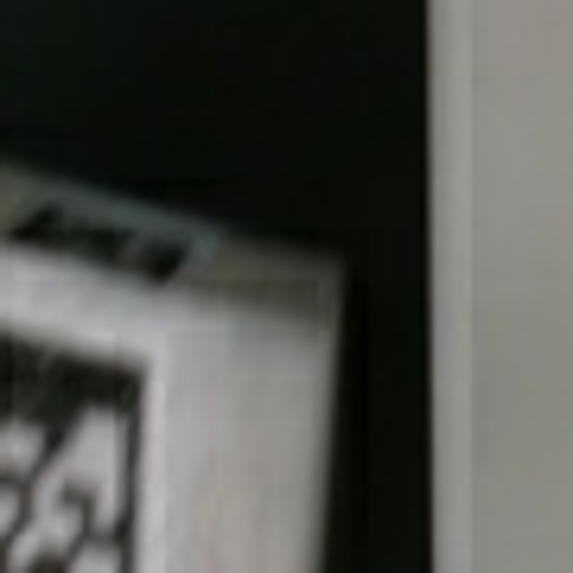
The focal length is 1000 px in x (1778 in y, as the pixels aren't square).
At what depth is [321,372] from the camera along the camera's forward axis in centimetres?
12.0

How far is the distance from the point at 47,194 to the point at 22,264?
0.074ft

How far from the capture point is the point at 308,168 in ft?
0.48

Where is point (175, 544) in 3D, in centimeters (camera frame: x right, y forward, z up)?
(-1.3, 12.4, -1.8)

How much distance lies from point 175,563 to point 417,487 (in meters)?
0.04

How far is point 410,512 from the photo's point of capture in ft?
0.49

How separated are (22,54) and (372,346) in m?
0.06

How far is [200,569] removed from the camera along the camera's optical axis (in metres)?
0.12

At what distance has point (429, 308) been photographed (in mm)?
146

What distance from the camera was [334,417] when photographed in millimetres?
150

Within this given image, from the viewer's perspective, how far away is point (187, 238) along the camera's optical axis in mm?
141

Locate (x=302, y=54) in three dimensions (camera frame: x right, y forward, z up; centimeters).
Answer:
(0.2, 14.5, 1.9)

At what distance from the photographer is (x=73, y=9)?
0.488 ft

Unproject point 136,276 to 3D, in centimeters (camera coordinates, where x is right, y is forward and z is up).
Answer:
(-1.8, 12.6, 0.1)

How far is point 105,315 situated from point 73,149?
0.03m

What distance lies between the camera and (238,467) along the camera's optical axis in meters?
0.12

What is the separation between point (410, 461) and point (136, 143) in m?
0.05
